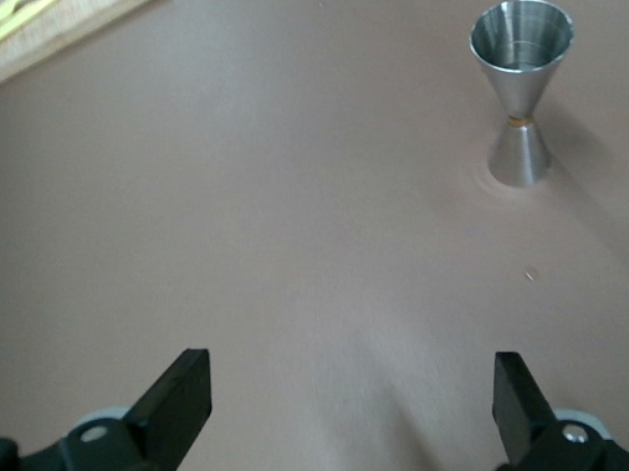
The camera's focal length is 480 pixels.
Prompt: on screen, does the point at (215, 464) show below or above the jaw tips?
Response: below

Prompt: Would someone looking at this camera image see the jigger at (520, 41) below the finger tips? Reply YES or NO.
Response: NO

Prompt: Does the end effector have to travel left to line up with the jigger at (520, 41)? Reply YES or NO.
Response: NO

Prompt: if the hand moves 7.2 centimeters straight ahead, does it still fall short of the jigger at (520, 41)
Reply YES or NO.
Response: YES

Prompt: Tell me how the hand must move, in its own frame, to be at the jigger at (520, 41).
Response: right 8.4 centimeters, up 12.7 centimeters and forward 10.8 centimeters

